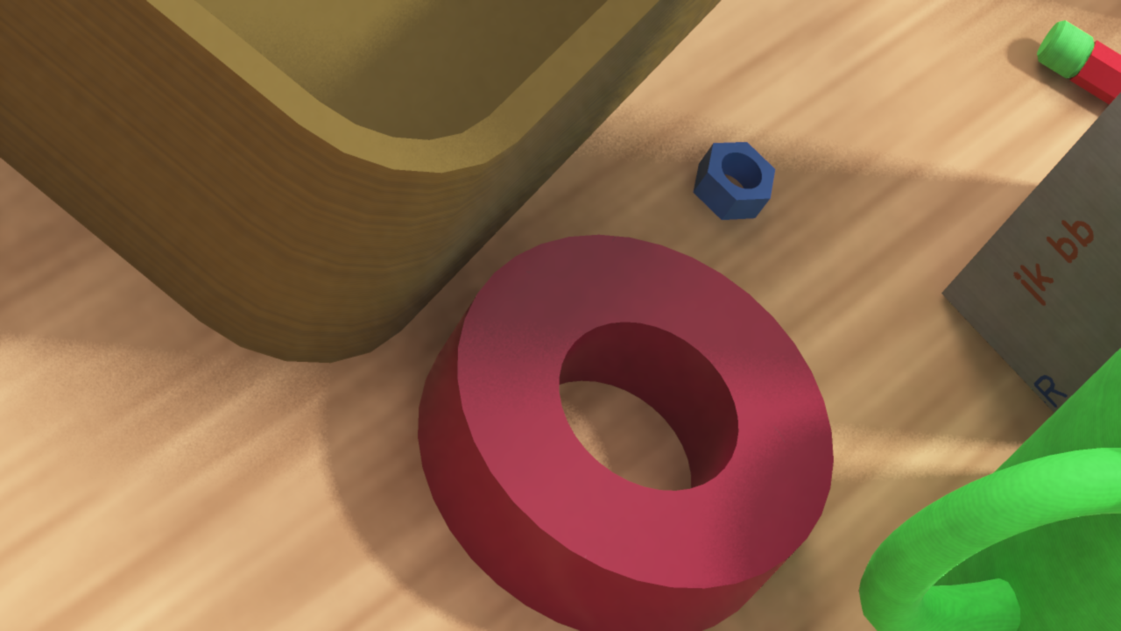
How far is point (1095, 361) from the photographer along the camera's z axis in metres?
0.471

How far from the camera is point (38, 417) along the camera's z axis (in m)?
0.401

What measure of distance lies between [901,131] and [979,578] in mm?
111

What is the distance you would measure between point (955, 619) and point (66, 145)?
161mm

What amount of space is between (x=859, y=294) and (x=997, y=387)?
0.031 metres

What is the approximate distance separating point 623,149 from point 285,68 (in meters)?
0.066

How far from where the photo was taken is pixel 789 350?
44.1 centimetres

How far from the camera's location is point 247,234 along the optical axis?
1.320ft

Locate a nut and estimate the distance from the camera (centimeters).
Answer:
(742, 170), 48.3 centimeters

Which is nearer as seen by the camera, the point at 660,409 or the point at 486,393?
the point at 486,393

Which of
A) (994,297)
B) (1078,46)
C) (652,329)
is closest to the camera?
(652,329)

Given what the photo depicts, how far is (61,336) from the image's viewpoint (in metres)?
0.410

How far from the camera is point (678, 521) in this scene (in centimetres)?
41.2

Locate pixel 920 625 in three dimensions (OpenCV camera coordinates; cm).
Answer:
(5.7, 4.9, 41.0)

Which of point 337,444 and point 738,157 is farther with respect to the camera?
point 738,157

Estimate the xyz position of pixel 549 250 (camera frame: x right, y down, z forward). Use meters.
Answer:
(-0.002, -0.011, 0.433)

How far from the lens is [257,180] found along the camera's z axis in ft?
1.290

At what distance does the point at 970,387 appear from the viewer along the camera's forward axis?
47.9cm
